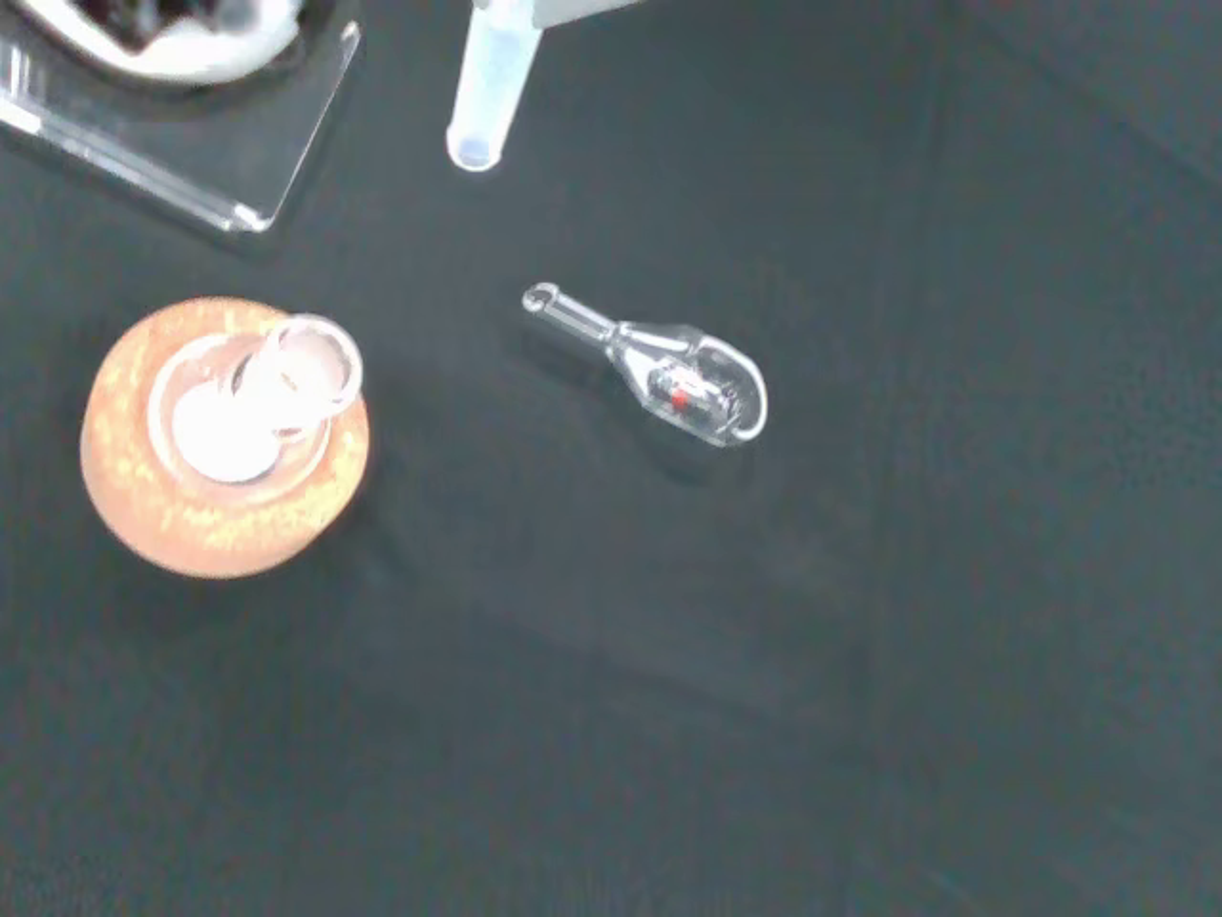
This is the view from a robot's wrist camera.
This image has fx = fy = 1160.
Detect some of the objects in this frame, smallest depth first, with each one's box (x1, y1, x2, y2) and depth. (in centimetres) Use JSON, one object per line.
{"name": "round cork ring", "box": [80, 298, 369, 579], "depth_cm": 32.9}
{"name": "small clear glass flask", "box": [147, 315, 363, 504], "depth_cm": 33.9}
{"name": "clear plastic tray", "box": [0, 0, 363, 233], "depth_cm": 40.2}
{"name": "small clear glass flask", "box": [523, 283, 768, 447], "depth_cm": 45.5}

